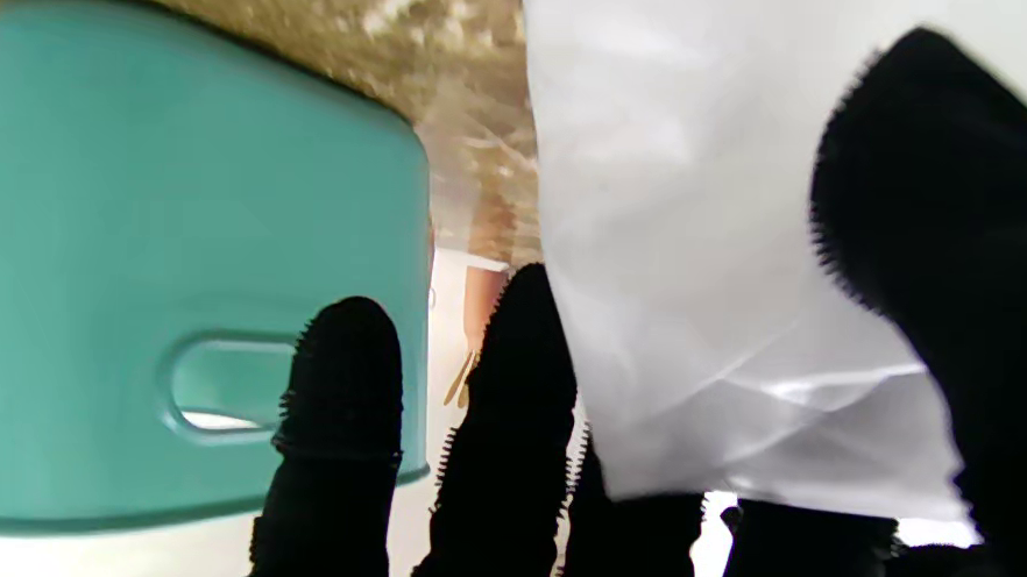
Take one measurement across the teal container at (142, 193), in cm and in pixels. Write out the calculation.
Real size ≈ 14.5 cm
Opposite edges: (147, 8), (147, 525)
Apparent size = 525 - 8 = 517 px
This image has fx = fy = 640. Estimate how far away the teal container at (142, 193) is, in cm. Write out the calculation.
Distance from the camera = focal length × real size / apparent size = 640 × 14.5 / 517 = 17.9 cm
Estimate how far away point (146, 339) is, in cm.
17.0
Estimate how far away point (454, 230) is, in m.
0.505
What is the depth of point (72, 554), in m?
0.469
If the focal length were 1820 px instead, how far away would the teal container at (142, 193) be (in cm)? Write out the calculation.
Distance from the camera = focal length × real size / apparent size = 1820 × 14.5 / 517 = 51.0 cm
